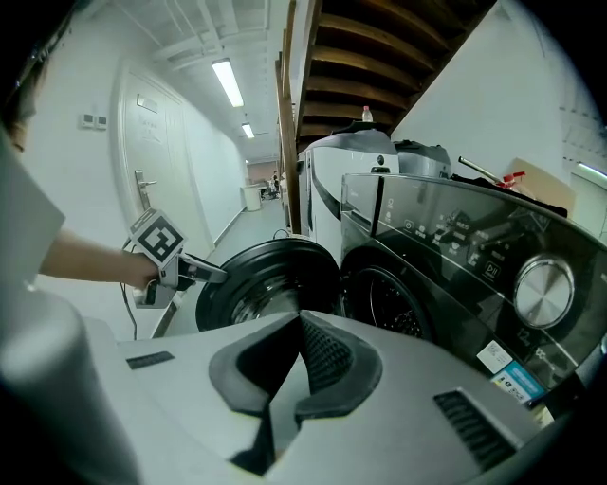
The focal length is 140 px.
**Question:** Give the depth of the spot at column 215, row 307 relative to the camera. (Unit: mm)
**Answer:** about 272 mm

**Question:** What's the range from the camera to the spot at column 366, row 233 in mm?
**Answer:** about 329 mm

**Question:** Let me know the depth of the spot at column 185, row 259. (Unit: mm)
**Answer:** about 201 mm

**Question:** The spot at column 303, row 203 is it farther from camera than the spot at column 413, row 283? (Y/N)
**Answer:** Y

